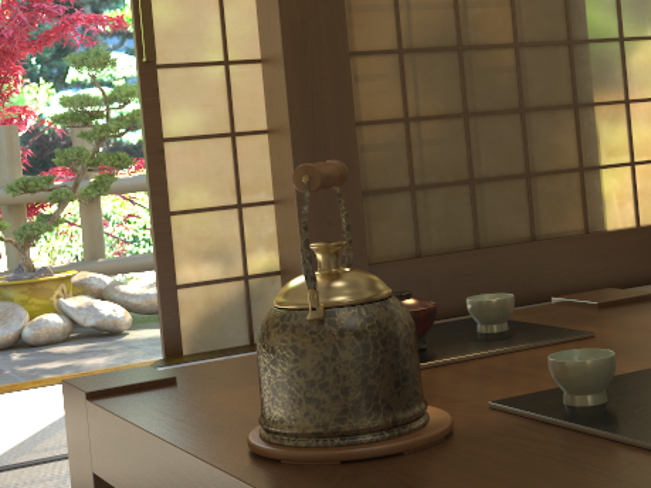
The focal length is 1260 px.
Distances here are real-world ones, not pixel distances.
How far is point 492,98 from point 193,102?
1.16 metres

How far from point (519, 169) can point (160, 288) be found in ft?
4.77

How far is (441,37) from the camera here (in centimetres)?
460

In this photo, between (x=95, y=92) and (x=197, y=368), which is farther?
(x=95, y=92)

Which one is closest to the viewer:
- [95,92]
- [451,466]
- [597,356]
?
[451,466]

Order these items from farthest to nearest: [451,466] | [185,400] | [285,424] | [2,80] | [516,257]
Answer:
1. [2,80]
2. [516,257]
3. [185,400]
4. [285,424]
5. [451,466]

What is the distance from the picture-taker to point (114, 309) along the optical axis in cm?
570

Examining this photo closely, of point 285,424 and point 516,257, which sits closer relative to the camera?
point 285,424

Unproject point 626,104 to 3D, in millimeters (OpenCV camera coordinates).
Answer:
(1203, -558, 4978)

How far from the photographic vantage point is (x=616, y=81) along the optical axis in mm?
4958

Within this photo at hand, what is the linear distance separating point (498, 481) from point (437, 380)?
1.60 ft

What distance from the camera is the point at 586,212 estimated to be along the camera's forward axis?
4901 millimetres

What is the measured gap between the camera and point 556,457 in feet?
3.92

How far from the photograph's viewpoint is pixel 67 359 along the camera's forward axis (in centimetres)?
513

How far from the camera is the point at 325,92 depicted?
14.1 feet

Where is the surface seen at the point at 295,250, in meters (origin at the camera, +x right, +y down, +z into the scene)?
(-0.10, 0.02, 4.31)

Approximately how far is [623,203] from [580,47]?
646mm

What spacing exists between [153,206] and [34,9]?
305 centimetres

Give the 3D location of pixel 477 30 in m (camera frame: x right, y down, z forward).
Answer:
(0.57, -0.80, 4.67)

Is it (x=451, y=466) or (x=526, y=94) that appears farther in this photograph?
(x=526, y=94)

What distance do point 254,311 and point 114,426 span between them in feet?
9.23

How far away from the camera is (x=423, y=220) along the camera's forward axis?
459cm

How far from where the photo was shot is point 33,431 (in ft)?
10.6
